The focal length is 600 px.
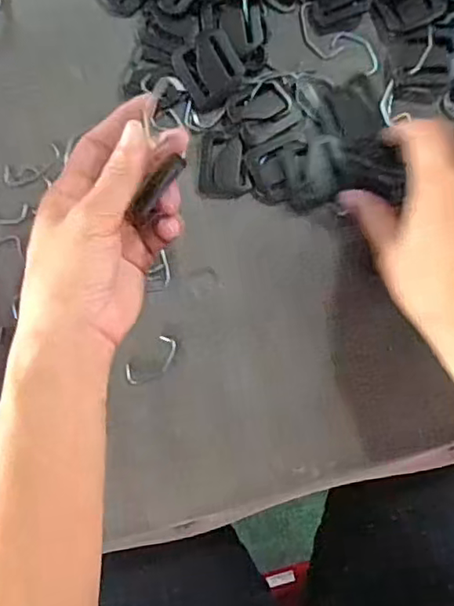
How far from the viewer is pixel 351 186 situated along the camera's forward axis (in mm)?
366

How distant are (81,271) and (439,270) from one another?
17.4cm

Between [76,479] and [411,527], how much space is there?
1.128 feet

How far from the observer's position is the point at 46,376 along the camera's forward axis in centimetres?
27.7

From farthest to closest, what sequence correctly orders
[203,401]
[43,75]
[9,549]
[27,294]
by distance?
[43,75] > [203,401] > [27,294] > [9,549]

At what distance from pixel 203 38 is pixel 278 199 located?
10.6 centimetres

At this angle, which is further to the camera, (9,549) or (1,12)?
(1,12)

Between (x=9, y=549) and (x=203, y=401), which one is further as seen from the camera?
(x=203, y=401)

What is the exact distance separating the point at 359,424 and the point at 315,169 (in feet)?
0.511

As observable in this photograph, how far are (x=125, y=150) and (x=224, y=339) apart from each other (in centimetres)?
12.3

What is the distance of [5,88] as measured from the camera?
0.396 m

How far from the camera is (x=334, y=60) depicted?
1.234 feet

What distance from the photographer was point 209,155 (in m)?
0.375

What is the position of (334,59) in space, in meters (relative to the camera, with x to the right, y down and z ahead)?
(0.065, -0.145, 0.376)

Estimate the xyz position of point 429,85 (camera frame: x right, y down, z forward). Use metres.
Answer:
(0.119, -0.127, 0.367)

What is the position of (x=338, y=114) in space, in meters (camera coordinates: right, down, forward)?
(0.067, -0.112, 0.370)

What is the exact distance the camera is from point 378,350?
365 mm

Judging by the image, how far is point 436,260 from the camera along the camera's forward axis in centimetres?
29.9

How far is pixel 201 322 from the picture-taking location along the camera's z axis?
36.5 cm

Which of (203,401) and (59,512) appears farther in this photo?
(203,401)

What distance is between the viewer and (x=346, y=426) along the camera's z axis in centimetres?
35.6

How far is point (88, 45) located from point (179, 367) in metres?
0.210

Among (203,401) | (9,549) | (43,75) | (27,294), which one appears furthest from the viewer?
(43,75)
